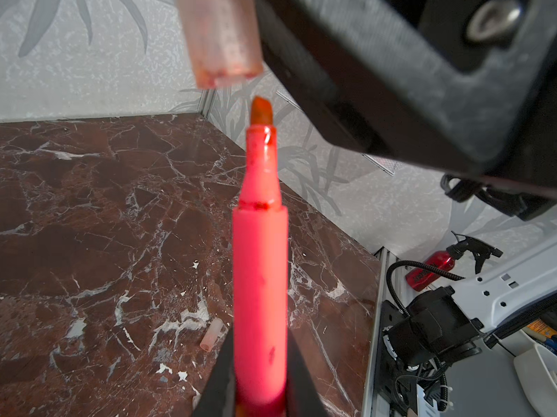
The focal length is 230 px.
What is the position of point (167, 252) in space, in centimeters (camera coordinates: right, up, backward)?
(-17.3, -6.4, -35.5)

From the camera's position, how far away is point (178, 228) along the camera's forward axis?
396mm

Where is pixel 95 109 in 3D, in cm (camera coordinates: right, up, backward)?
(-42.5, 21.6, -51.3)

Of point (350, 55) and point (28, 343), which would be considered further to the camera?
point (28, 343)

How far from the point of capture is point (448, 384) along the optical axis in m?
0.457

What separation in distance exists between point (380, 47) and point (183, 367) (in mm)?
324

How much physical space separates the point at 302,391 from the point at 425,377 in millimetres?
496

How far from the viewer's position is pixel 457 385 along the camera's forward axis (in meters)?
0.467

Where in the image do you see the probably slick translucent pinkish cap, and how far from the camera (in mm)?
(221,39), 44 mm

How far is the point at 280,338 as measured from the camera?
65mm

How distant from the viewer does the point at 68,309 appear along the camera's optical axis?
244 millimetres

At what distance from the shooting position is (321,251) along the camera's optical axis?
55.5 centimetres

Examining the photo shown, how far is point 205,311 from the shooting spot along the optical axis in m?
0.321

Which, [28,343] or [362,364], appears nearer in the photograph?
[28,343]

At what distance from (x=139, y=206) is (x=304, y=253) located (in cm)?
33.9

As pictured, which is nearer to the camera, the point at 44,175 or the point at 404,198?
the point at 44,175

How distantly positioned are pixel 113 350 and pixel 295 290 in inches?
11.16

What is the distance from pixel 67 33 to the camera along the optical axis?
0.400 metres
